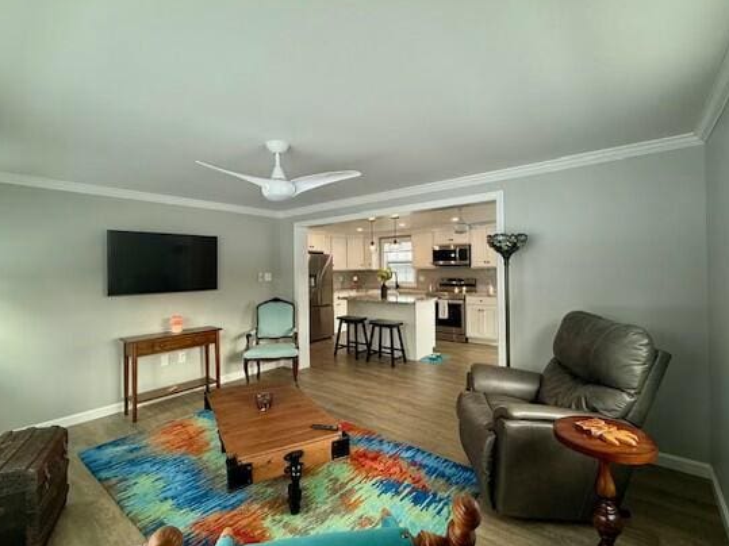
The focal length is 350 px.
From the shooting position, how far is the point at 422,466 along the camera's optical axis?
2605 millimetres

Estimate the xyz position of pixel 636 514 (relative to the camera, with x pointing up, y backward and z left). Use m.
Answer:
(-1.44, -2.16, -1.62)

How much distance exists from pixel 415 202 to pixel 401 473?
2.69m

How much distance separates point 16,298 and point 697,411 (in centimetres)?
565

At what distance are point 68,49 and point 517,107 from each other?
7.27ft

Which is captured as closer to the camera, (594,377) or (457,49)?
(457,49)

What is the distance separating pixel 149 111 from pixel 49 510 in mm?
2328

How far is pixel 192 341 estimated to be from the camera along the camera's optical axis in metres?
4.02

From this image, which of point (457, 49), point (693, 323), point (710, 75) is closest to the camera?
point (457, 49)

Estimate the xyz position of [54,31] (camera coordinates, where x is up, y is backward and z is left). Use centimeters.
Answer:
(93, -129, 119)

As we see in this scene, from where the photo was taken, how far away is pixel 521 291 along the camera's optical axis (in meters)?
3.28

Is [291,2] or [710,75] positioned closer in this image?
[291,2]

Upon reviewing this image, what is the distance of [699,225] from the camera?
2.54 m

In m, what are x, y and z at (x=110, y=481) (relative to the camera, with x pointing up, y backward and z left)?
(-1.48, -2.45, 1.80)

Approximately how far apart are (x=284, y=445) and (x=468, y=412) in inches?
48.1

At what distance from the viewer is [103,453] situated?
284 cm

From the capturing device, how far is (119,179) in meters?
3.37

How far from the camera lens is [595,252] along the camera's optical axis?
9.59 feet

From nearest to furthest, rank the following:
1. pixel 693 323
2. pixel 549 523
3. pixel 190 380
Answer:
pixel 549 523 → pixel 693 323 → pixel 190 380

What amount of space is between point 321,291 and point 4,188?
5.04m

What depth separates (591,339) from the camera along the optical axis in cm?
234

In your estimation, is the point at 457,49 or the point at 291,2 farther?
the point at 457,49

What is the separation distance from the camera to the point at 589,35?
1423 mm
